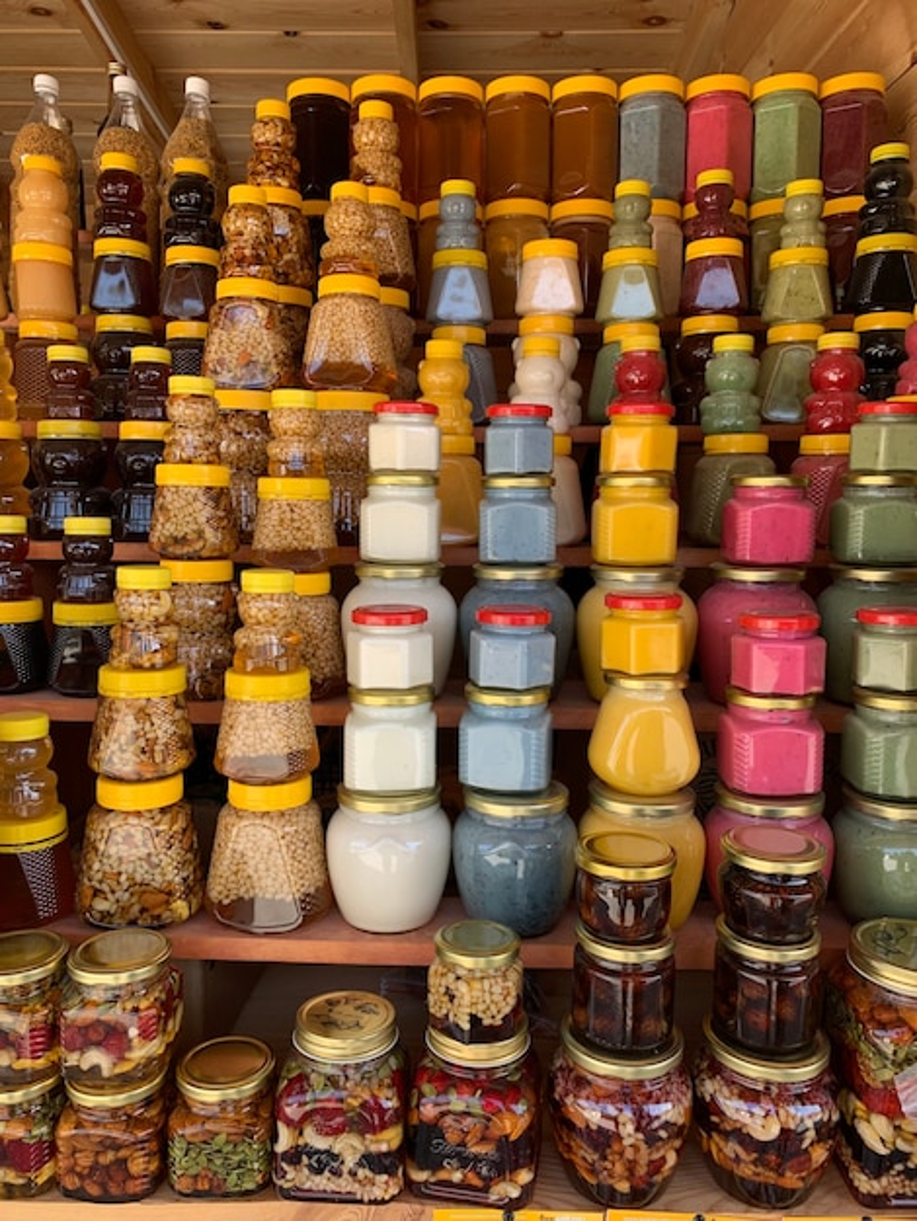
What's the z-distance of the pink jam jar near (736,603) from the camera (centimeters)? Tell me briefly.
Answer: Roughly 109.4 centimeters from the viewpoint.
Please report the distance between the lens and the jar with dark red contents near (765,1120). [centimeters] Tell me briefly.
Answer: Maybe 92.4 centimeters.
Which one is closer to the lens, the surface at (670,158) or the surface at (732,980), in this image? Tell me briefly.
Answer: Should be the surface at (732,980).
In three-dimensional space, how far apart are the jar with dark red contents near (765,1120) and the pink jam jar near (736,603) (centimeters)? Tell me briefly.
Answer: I get 36.4 centimeters.
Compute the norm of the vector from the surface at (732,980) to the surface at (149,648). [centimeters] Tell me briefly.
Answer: Around 45.1 centimeters, point to point.
